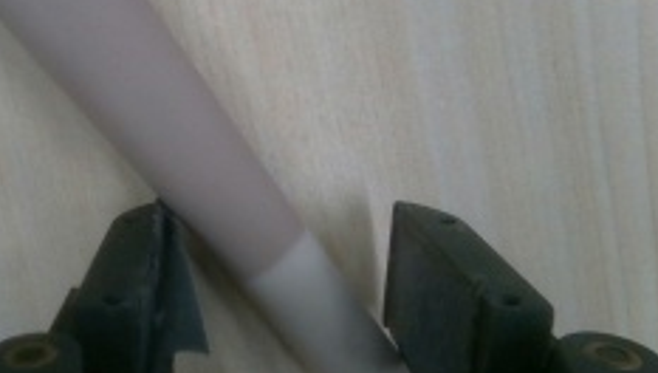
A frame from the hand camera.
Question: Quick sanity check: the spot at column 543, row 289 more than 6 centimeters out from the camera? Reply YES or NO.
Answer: YES

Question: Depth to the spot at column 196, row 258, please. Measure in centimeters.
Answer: 10.2 centimeters

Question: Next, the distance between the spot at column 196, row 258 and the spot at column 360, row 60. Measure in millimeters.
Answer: 51 millimeters

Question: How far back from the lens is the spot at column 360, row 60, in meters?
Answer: 0.124 meters

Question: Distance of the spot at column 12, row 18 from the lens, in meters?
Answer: 0.094 meters

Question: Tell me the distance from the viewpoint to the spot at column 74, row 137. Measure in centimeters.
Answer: 10.8 centimeters

